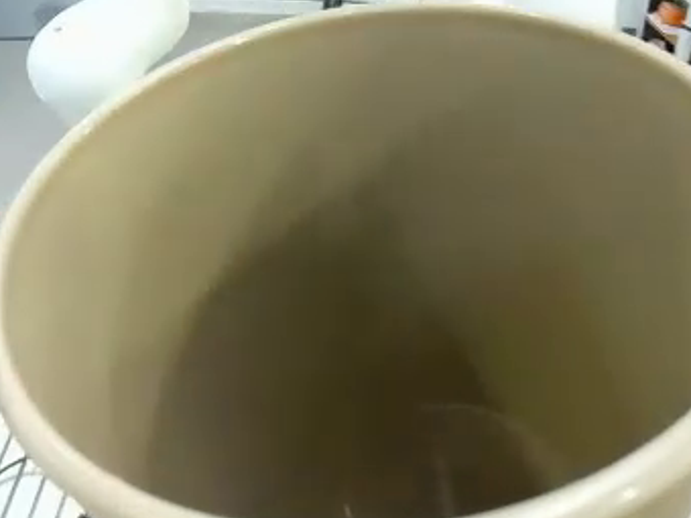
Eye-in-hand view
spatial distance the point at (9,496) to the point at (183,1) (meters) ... 0.574
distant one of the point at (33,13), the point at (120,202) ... point at (33,13)
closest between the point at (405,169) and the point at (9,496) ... point at (405,169)
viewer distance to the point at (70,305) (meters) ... 0.091
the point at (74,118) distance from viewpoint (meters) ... 0.739
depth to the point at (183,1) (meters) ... 0.809
